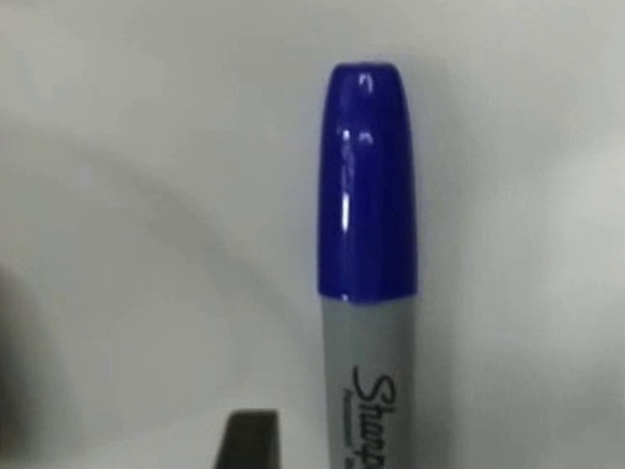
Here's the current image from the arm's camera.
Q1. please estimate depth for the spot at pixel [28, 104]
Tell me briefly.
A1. About 0.232 m from the camera.

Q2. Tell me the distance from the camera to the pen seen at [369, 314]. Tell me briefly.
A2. I'd estimate 0.222 m.

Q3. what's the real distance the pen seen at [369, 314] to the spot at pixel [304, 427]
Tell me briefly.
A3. Straight line: 0.041 m.

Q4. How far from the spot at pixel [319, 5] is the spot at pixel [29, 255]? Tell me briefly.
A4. Best guess: 0.084 m.

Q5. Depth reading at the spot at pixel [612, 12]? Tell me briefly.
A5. I'd say 0.226 m.

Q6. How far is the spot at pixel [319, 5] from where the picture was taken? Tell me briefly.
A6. About 0.227 m from the camera.

